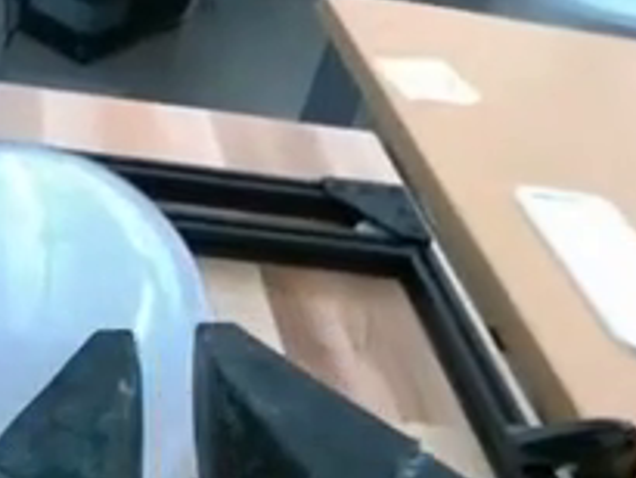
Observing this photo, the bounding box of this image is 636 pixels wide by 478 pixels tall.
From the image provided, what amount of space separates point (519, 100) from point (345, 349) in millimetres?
431

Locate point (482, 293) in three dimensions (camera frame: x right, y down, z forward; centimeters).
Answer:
(10.2, 3.5, 71.0)

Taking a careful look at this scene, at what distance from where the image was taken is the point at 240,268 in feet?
2.019

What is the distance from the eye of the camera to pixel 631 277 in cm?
75.6

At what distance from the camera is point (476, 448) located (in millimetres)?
558

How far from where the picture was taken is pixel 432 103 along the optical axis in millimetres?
890

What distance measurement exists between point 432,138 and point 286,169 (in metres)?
0.165

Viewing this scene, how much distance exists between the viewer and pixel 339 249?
641 millimetres

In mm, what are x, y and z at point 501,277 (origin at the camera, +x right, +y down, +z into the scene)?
(113, 25, 707)

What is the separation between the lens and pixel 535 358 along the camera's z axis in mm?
655

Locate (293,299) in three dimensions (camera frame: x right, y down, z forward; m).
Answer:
(-0.017, 0.035, 0.610)

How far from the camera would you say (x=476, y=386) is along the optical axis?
0.578 meters

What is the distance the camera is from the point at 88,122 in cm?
69.0

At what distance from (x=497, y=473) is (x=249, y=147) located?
0.295 m

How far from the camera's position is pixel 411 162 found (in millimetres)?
822
